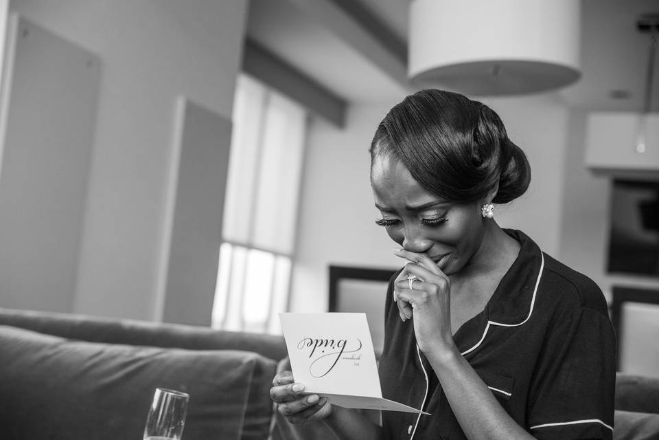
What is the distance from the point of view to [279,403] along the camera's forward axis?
145 cm

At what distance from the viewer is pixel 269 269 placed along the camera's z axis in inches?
309

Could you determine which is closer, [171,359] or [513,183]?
[513,183]

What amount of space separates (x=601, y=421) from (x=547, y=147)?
696 centimetres

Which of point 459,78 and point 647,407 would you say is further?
point 459,78

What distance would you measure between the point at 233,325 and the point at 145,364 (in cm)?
500

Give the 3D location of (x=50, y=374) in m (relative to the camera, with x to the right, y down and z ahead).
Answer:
(-0.75, 0.41, 2.17)

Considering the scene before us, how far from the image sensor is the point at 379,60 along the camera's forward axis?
7012 millimetres

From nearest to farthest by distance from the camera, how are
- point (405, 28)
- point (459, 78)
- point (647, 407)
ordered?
point (647, 407) → point (459, 78) → point (405, 28)

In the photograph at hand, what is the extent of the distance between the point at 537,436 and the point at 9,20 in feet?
9.57

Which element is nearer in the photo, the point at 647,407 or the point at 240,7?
the point at 647,407

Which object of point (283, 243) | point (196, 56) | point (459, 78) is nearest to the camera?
point (459, 78)

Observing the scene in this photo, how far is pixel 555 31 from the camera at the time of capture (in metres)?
3.34

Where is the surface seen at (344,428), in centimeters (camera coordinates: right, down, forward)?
(3, 39, 152)

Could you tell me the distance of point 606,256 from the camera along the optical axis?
7652 millimetres

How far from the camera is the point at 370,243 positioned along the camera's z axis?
27.5 feet

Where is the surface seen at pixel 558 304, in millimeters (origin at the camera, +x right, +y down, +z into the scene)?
(374, 137, 1327)

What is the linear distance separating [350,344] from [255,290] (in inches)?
246

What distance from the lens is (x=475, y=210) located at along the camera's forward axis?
1.35 metres

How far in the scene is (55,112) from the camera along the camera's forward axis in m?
3.57

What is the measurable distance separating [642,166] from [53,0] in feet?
12.3

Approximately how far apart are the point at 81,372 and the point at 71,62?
193 centimetres

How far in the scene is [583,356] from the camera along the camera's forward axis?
4.15 ft
